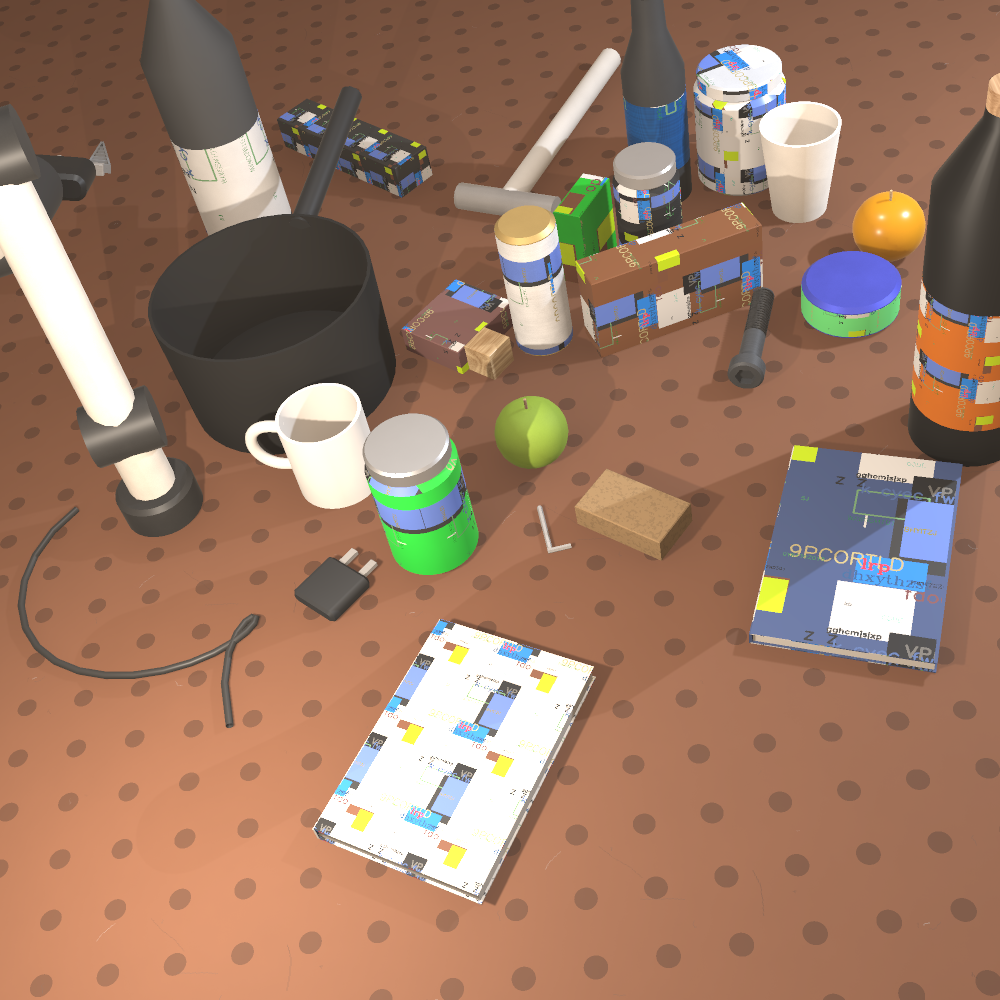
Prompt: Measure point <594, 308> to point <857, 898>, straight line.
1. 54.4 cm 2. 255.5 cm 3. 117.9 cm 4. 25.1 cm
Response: 1

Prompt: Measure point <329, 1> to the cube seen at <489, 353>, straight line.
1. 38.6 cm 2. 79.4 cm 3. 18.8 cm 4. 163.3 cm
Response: 2

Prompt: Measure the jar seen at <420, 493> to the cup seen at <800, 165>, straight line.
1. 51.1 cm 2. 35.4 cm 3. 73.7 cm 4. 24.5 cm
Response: 1

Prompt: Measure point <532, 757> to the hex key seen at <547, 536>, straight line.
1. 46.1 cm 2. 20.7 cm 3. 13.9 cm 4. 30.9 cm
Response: 2

